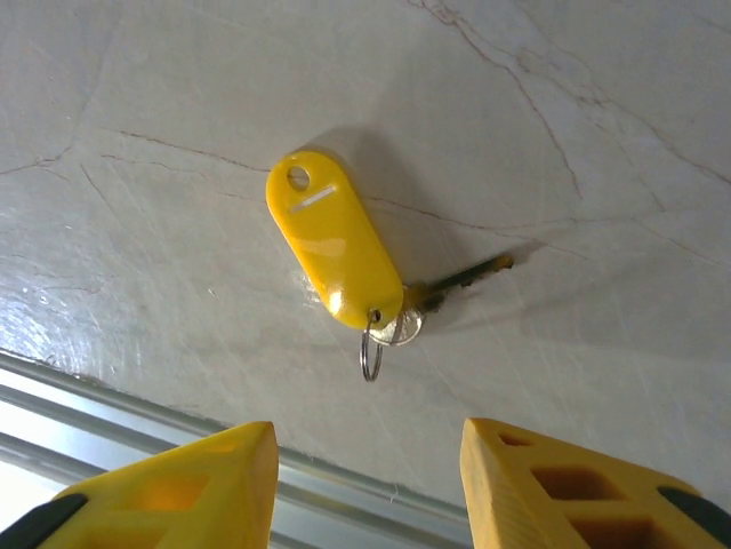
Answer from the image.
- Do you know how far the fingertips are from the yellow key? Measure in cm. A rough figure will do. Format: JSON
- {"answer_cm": 5}
